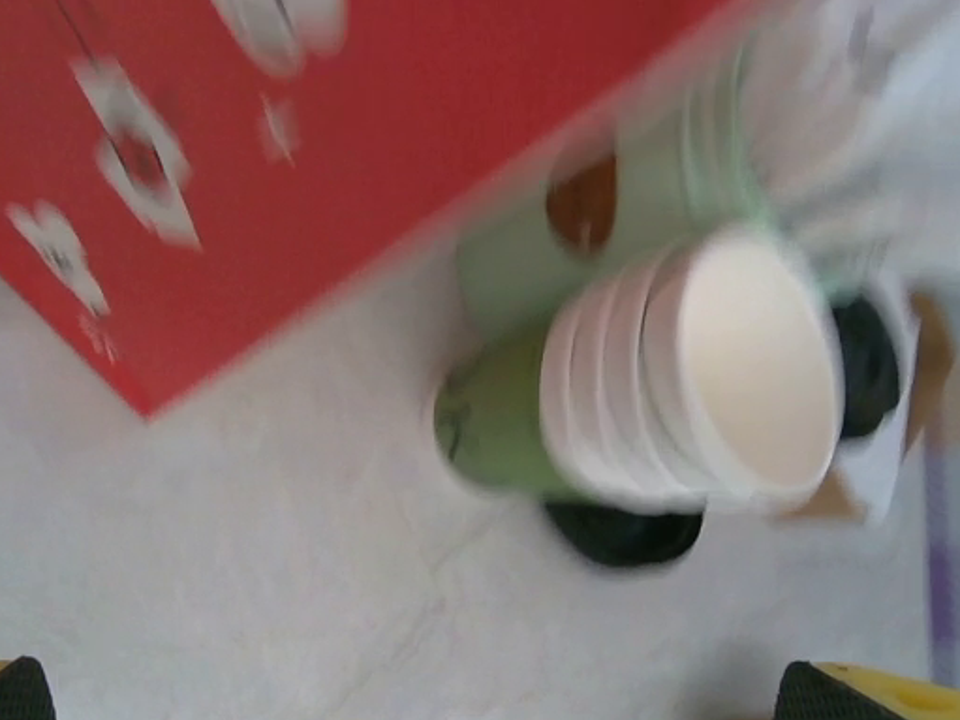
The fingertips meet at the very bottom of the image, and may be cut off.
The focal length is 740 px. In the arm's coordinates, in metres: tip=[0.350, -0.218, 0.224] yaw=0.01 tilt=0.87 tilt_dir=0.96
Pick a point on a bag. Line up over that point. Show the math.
Bag: pixel (288, 140)
Where the gripper would land: (79, 626)
Gap right in the picture ≈ -0.007 m (as if seen from straight overhead; perspective puts the point's pixel right of the landing spot)
Gap up in the picture ≈ 0.091 m
Picture right, in the arm's axes = (cos(yaw), sin(yaw)) = (cos(0.01), sin(0.01)) = (1.000, 0.010)
Picture up, in the arm's axes = (-sin(yaw), cos(yaw)) = (-0.010, 1.000)
Move = gap right · picture right + gap up · picture up = -0.007 · (1.000, 0.010) + 0.091 · (-0.010, 1.000) = (-0.008, 0.091) m
Target = tip + move = (0.350, -0.218) + (-0.008, 0.091) = (0.342, -0.127) m
Distance to move = √((-0.008)² + 0.091²) = 0.091 m
Lined up already (within 0.02 m)? 0.091 ≥ 0.02, so no
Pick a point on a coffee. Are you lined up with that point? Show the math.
Coffee: pixel (867, 363)
Where the gripper would land: (79, 626)
Gap right in the picture ≈ 0.313 m
Gap up in the picture ≈ 0.115 m
Picture right, in the arm's axes = (cos(yaw), sin(yaw)) = (cos(0.01), sin(0.01)) = (1.000, 0.010)
Picture up, in the arm's axes = (-sin(yaw), cos(yaw)) = (-0.010, 1.000)
Move = gap right · picture right + gap up · picture up = 0.313 · (1.000, 0.010) + 0.115 · (-0.010, 1.000) = (0.312, 0.118) m
Target = tip + move = (0.350, -0.218) + (0.312, 0.118) = (0.662, -0.100) m
Distance to move = √(0.312² + 0.118²) = 0.334 m
Lined up (within 0.02 m)? 0.334 ≥ 0.02, so no
